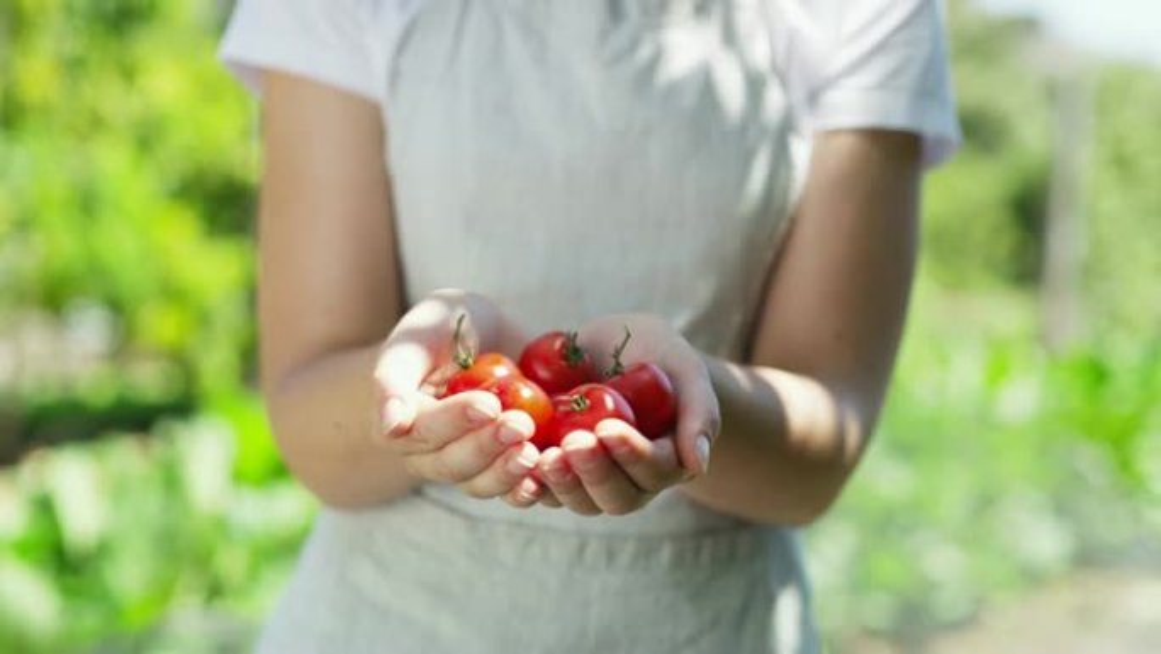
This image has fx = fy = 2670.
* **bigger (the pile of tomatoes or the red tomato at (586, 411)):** the pile of tomatoes
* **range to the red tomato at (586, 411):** 144 centimetres
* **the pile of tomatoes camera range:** 149 centimetres
